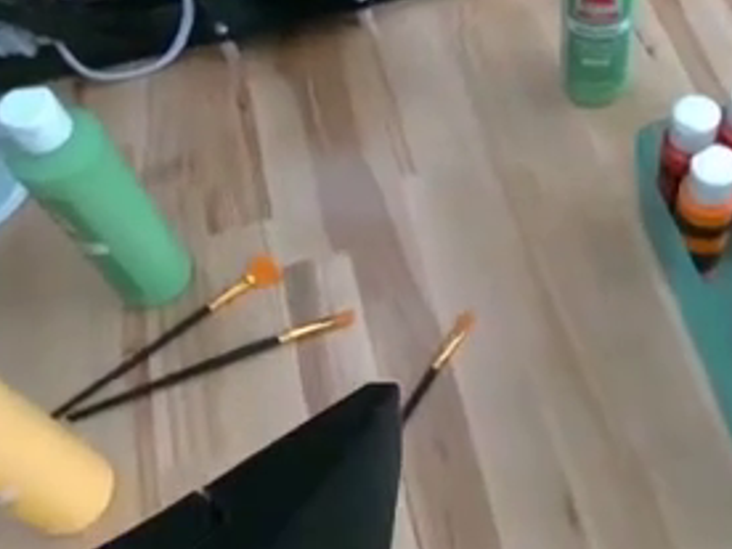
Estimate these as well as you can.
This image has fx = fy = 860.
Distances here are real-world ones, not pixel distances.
What's the straight distance from pixel x=388, y=282 over to pixel x=49, y=102? Tell me briefly.
=> Roughly 0.214 meters.
Compute the depth of pixel x=49, y=102 in camera coordinates. Tell me briefly.
=> The camera is 0.455 meters from pixel x=49, y=102.
depth of pixel x=388, y=282
Tell me briefly.
=> It's roughly 0.553 meters from the lens.
Tell me how far it is between pixel x=202, y=165 and pixel x=579, y=59. Tell me briefly.
=> Around 0.272 meters, point to point.
Need depth of pixel x=598, y=38 from the camera. Tell me briefly.
=> Maybe 0.538 meters.
If I'm looking through this camera, how far away is pixel x=420, y=120? Tell me briefly.
=> 0.618 meters from the camera.
Please verify whether the lens is less than 0.8 meters from pixel x=579, y=59.
=> Yes.
If I'm looking through this camera, how far away is pixel x=290, y=287? Tell me briefly.
=> 0.564 meters.
